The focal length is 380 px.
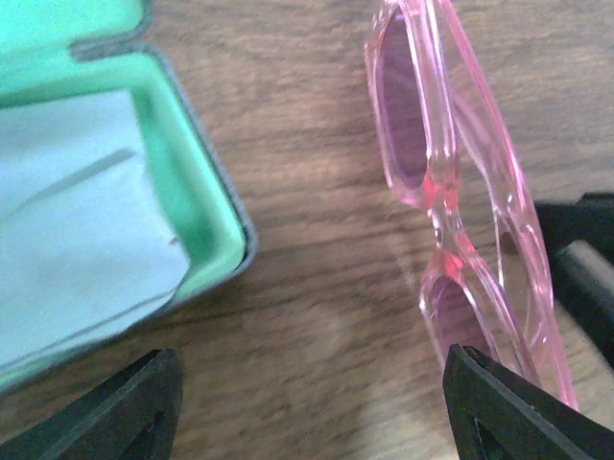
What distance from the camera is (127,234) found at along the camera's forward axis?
0.091 metres

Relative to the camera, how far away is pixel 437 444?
0.115 m

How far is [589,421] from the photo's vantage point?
57 mm

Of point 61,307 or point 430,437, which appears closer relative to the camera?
point 61,307

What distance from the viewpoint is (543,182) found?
0.147 metres

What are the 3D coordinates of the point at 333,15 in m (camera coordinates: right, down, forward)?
(0.008, -0.079, 0.136)

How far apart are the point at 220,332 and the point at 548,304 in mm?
91

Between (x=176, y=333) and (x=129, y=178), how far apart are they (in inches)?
1.67

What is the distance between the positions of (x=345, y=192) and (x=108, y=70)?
7.4 cm

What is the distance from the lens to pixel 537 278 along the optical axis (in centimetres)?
10.3

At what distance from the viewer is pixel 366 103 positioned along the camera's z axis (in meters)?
0.132

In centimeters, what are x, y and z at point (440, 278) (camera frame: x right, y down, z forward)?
(4.3, 1.5, 12.3)

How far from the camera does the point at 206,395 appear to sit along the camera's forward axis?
10.0cm

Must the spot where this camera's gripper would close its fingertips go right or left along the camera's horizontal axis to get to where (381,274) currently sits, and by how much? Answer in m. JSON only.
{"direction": "right", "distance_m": 0.022}

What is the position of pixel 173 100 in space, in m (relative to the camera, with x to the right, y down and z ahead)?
(-0.036, -0.035, 0.098)

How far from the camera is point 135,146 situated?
9.8cm

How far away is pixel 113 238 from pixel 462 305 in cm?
10.5

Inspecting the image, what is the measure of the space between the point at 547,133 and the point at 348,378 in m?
0.126

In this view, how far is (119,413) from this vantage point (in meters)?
0.066

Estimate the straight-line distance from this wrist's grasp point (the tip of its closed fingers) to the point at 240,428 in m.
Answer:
0.028

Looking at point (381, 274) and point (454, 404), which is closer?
point (454, 404)

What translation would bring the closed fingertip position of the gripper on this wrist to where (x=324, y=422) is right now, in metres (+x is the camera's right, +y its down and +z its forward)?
(0.003, 0.020, 0.012)

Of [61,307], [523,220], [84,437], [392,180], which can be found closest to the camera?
[84,437]

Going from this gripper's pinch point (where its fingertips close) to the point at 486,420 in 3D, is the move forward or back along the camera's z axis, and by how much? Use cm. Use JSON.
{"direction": "back", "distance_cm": 2.1}

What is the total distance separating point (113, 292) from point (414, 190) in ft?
0.308

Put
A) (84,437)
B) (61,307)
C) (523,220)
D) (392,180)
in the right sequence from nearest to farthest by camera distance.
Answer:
1. (84,437)
2. (61,307)
3. (523,220)
4. (392,180)
